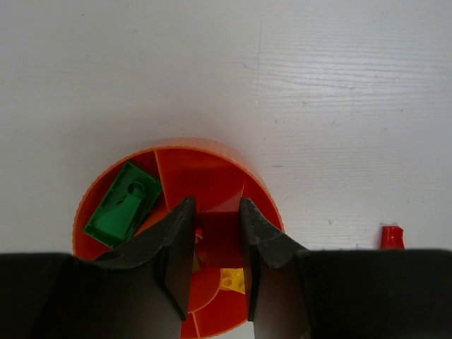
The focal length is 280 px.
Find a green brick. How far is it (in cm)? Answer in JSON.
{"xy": [123, 205], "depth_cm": 18.3}
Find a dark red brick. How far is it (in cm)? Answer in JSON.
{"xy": [219, 240], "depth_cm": 13.2}
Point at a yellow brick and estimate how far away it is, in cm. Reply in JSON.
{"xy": [233, 280], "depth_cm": 21.1}
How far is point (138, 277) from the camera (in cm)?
5.8
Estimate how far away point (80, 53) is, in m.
0.25
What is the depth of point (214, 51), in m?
0.25
